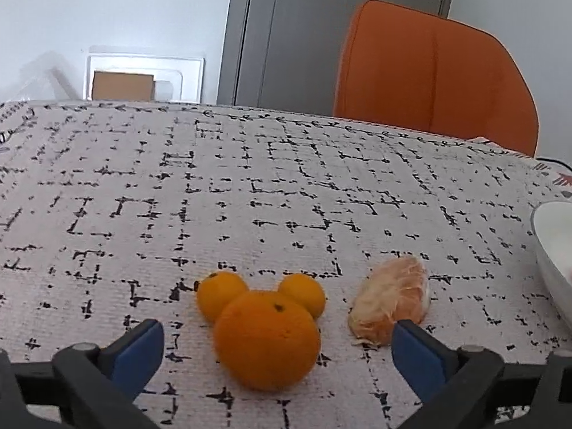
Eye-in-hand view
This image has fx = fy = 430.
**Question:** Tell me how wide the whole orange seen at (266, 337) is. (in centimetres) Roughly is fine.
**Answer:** 4 cm

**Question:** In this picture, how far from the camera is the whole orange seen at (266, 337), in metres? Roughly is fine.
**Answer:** 0.15 m

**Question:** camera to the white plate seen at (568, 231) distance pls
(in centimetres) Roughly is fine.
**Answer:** 29 cm

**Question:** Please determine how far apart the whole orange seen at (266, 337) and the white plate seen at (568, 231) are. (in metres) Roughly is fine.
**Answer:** 0.28 m

